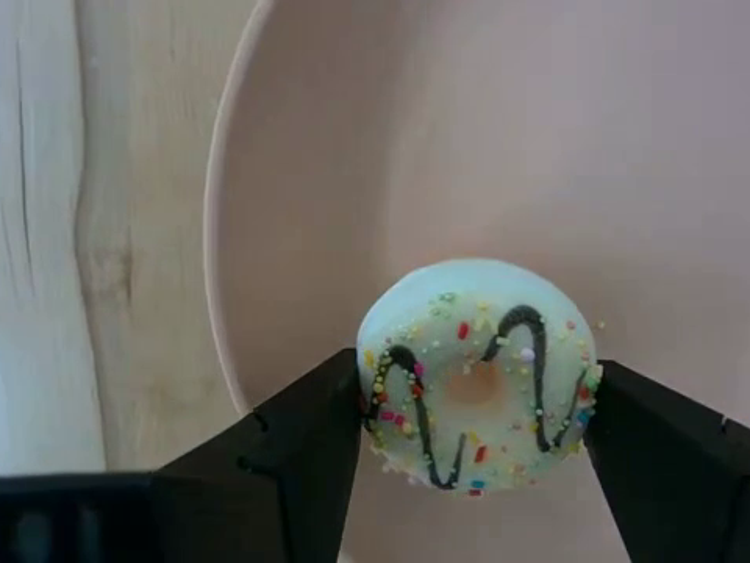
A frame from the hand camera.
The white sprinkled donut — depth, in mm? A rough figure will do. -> 83 millimetres
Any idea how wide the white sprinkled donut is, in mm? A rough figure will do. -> 40 millimetres
